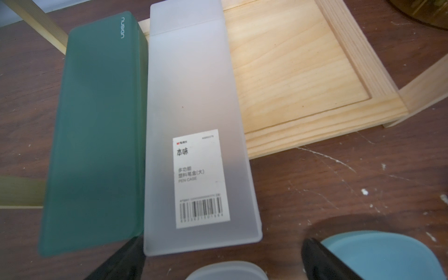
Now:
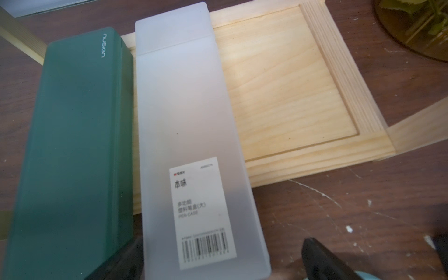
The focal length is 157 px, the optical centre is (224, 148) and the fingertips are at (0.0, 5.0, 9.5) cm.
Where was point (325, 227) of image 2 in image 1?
[340, 191]
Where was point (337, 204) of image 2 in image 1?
[352, 169]
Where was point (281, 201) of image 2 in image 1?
[296, 169]
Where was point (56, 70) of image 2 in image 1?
[79, 53]
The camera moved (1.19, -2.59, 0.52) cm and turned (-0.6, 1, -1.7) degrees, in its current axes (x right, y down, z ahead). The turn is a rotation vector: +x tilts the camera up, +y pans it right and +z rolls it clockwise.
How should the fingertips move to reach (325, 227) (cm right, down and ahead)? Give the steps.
Same point in image 1: (340, 191)
Lens distortion: small
Without the rotation = (340, 191) rotated by (0.6, -1, 1.7) degrees = (334, 192)
Disparity in y = 192 - 227 = -35 px
Pixels from centre = 192 - 148 = 44 px
Depth = (focal length * move down - pixels from centre * move ahead) / disparity = (157 * (-2.59) - 44 * 0.52) / (-35) = (-406.63 - 22.88) / (-35) = -429.51 / (-35) = 12.3 cm
Right of the camera ~ 7.9 cm
Down from the camera ~ 5.7 cm
From the fingertips = (right, down, depth) - fingertips = (7.9, 5.7, 12.3) - (0.0, 5.0, 9.5) = (7.9, 0.7, 2.8) cm
Between the fingers? no
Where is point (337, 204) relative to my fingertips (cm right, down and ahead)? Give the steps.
Same point in image 1: (352, 169)
Lens distortion: small
Without the rotation = (352, 169) rotated by (0.6, -1, 1.7) degrees = (347, 171)
Disparity in y = 171 - 204 = -33 px
Pixels from centre = 171 - 148 = 23 px
Depth = (focal length * move down - pixels from centre * move ahead) / disparity = (157 * (-2.59) - 23 * 0.52) / (-33) = (-406.63 - 11.96) / (-33) = -418.59 / (-33) = 12.7 cm
Right of the camera ~ 9.2 cm
Down from the camera ~ 4.2 cm
From the fingertips = (right, down, depth) - fingertips = (9.2, 4.2, 12.7) - (0.0, 5.0, 9.5) = (9.2, -0.8, 3.2) cm
Between the fingers? no
